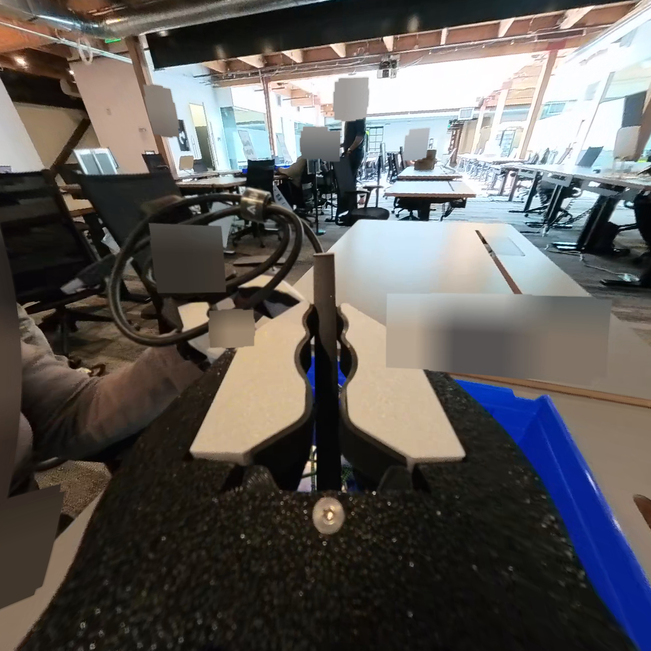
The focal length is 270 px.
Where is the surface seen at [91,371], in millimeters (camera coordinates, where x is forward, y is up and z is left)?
(1549, -262, 1328)

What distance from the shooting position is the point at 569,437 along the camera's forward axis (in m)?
0.252

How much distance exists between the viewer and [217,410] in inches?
2.89

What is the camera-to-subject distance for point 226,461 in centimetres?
6.2

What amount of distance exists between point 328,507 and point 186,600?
0.025 meters

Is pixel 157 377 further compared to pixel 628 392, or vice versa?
pixel 628 392

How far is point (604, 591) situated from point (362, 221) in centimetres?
152.2

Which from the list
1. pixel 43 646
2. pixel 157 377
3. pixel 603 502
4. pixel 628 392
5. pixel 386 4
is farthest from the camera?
pixel 386 4

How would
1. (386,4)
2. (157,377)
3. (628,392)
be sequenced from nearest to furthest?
(157,377)
(628,392)
(386,4)

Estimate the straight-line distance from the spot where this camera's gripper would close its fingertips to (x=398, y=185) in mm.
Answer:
3246

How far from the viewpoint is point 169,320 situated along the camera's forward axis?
0.811 feet

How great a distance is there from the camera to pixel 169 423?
0.070 meters

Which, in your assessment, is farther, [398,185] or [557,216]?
[557,216]

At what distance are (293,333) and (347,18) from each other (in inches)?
215.45

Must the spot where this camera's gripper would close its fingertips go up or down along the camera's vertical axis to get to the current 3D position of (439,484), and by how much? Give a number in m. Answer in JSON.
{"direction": "down", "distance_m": 0.043}

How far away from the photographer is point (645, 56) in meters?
3.836

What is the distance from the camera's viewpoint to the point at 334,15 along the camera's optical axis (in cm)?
368.9

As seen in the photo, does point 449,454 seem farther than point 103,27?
No

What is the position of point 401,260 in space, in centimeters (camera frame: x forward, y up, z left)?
(95.3, 22.8, -26.6)

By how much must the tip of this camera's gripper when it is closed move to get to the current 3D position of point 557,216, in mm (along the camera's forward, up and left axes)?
(3866, 1586, -3407)

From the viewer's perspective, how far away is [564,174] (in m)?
3.038

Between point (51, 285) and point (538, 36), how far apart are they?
7946 mm

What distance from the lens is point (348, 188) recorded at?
287.1 centimetres

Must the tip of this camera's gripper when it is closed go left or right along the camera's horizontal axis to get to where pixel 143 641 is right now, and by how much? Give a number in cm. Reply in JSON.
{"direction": "left", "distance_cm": 2.5}

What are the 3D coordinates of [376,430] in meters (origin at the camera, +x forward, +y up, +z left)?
(0.069, -0.027, -0.013)

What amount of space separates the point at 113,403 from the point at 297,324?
391 millimetres
